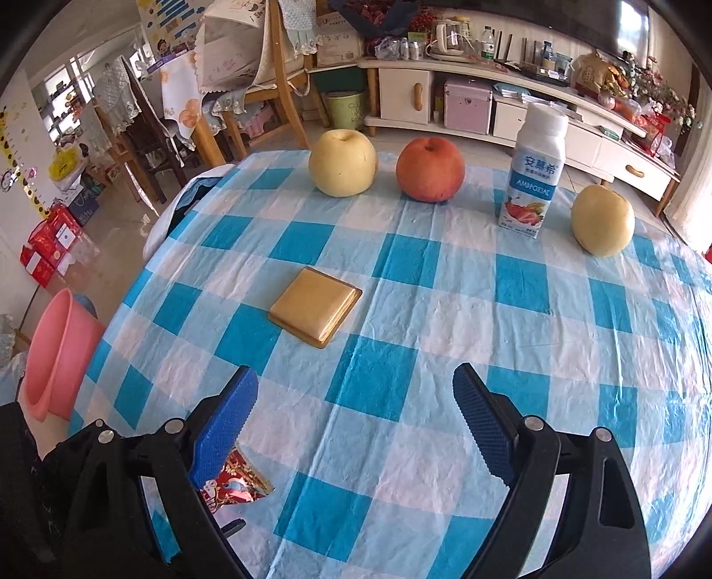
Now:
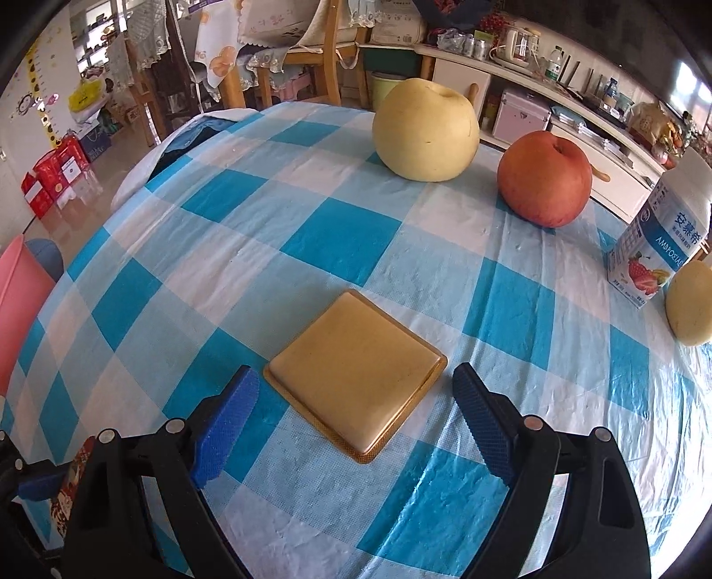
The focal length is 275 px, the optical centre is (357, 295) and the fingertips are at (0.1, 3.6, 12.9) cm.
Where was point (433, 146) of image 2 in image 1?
[344, 175]
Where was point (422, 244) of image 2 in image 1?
[346, 235]
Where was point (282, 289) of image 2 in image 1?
[272, 276]
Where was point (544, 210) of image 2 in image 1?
[425, 192]
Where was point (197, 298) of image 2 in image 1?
[226, 292]
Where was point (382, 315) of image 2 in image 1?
[325, 276]
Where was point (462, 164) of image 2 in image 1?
[368, 180]
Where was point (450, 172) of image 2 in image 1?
[362, 187]
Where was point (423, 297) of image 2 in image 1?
[347, 263]
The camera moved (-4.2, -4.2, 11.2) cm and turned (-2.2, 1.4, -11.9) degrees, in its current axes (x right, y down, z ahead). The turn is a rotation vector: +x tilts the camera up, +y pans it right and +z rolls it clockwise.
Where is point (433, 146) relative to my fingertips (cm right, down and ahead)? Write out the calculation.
Match in image 1: (344, 175)
Lens distortion: too large to triangulate
Estimated depth ≈ 15.3 cm
Right of the camera ≈ 4.8 cm
Down from the camera ≈ -9.5 cm
From the fingertips = (right, down, depth) − fingertips = (4.8, -9.5, 15.3) − (0.1, 3.6, 12.9) = (4.7, -13.1, 2.4) cm
Between the fingers? no
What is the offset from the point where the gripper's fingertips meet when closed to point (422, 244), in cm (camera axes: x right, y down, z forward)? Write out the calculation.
Match in image 1: (346, 235)
Lens distortion: small
Corrected for the turn = (346, 235) rotated by (2.2, -1.4, 11.9) degrees = (353, 222)
Disparity in x = 353 − 422 = -69 px
Pixels from centre = 353 − 357 = -4 px
Depth = (focal length × move right − pixels from centre × move ahead) ÷ disparity = (275 × (-4.2) − (-4) × 11.2) ÷ (-69) = (-1155 − (-44.8)) ÷ (-69) = -1110.2 ÷ (-69) = 16.1 cm
Right of the camera = (x − centre x) × depth ÷ focal length = (422 − 357) × 16.1 ÷ 275 = 3.8 cm
Down from the camera = (y − centre y) × depth ÷ focal length = (244 − 295) × 16.1 ÷ 275 = -3.0 cm
From the fingertips = (right, down, depth) − fingertips = (3.8, -3.0, 16.1) − (0.1, 3.6, 12.9) = (3.7, -6.6, 3.2) cm
Between the fingers? no
